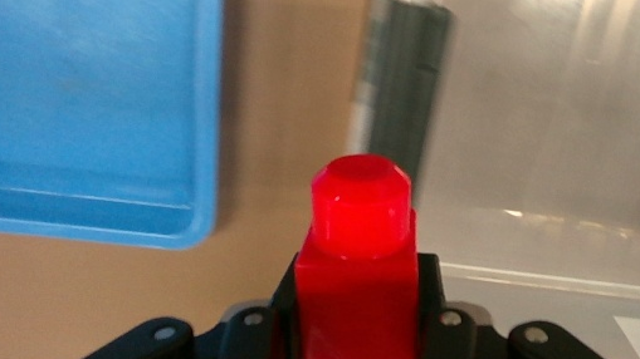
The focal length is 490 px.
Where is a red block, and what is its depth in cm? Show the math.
Pixel: (360, 267)
Edge pixels: (294, 268), (418, 268)
Size in pixels = 418 - 294 = 124 px
True size ≈ 3.2 cm
Depth = focal length × true size / size in pixels = 490 × 3.2 / 124 = 12.6 cm
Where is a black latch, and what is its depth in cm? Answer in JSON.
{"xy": [402, 85], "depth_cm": 22.7}
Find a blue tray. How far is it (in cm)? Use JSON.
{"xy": [101, 35], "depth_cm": 37.8}
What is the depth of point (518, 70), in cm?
39.8
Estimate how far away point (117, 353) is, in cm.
10.2
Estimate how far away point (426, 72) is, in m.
0.23
